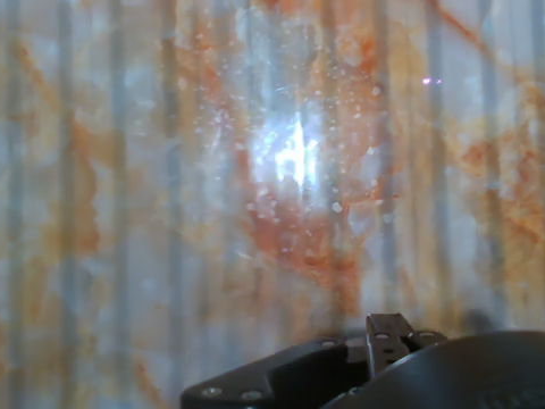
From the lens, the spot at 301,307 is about 43.3 centimetres away.
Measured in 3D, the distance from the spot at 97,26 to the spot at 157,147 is 11.7 centimetres.
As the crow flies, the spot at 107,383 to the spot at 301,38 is 33.6 centimetres.
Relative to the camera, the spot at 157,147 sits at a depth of 44.7 centimetres.
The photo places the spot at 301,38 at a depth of 44.4 centimetres.
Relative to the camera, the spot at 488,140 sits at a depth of 43.1 centimetres.
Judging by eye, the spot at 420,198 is 43.2 centimetres from the camera.
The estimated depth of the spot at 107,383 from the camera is 43.9 centimetres.
